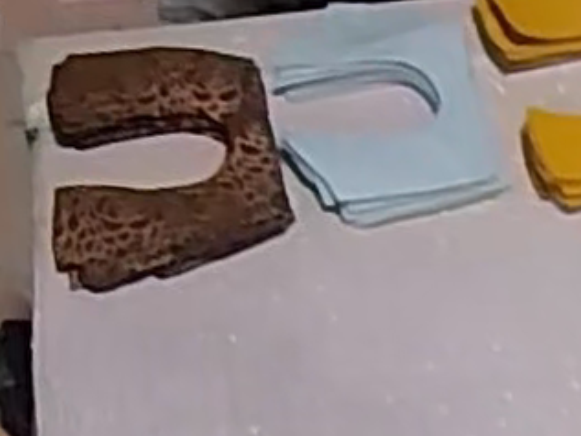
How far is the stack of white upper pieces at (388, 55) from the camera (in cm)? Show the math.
Opposite edges: (278, 127), (496, 127)
True span ≈ 13.1 cm
Span in the image = 496 - 278 = 218 px
Focal length ≈ 1350 px
Depth = focal length · true span / span in the image = 1350 · 13.1 / 218 = 81.1 cm
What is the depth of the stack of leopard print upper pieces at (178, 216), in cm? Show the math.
Opposite edges: (51, 212), (293, 212)
True span ≈ 14.3 cm
Span in the image = 293 - 51 = 242 px
Depth = focal length · true span / span in the image = 1350 · 14.3 / 242 = 79.8 cm
